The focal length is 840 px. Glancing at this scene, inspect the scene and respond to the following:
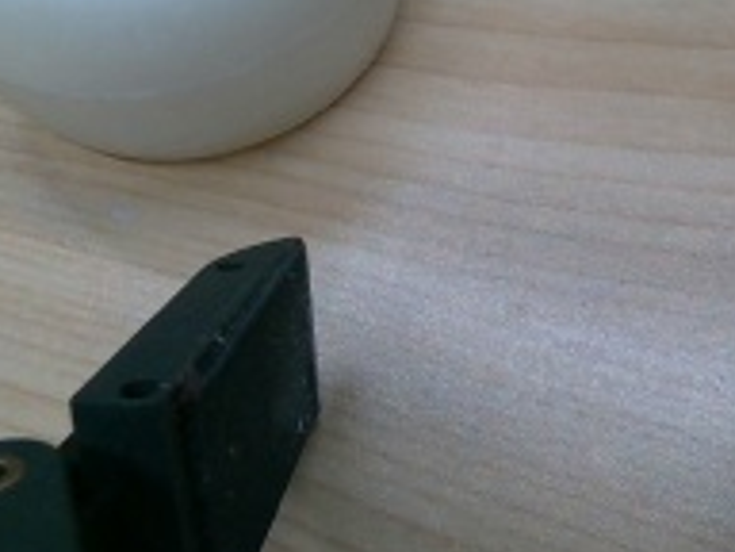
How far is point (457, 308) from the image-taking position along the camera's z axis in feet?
0.366

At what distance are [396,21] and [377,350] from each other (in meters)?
0.058

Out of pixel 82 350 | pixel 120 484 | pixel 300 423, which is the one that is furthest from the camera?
pixel 82 350

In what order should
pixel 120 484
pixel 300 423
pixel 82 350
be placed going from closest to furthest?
pixel 120 484
pixel 300 423
pixel 82 350

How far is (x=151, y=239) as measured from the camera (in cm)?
12.4

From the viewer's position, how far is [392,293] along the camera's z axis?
11.4 centimetres

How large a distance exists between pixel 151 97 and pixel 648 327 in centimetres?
7.0

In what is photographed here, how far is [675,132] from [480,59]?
3.3 cm

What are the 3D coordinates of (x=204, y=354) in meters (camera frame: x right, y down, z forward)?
(-0.013, 0.006, 0.072)

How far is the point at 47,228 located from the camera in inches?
5.04

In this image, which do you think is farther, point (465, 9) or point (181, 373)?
point (465, 9)

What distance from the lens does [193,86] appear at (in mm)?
109

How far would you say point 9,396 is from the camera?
11.7 centimetres

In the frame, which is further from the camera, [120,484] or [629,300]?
[629,300]

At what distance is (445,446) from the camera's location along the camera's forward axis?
103 millimetres

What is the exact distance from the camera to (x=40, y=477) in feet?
0.212

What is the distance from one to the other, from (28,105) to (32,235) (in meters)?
0.019

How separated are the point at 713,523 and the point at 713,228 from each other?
0.041m

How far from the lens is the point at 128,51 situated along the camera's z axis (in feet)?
0.342

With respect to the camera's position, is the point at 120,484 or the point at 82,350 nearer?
the point at 120,484

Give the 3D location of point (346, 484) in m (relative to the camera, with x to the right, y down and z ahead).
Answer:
(-0.002, 0.025, 0.104)

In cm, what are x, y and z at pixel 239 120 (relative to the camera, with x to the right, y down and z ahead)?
(-1.7, -2.1, 11.7)
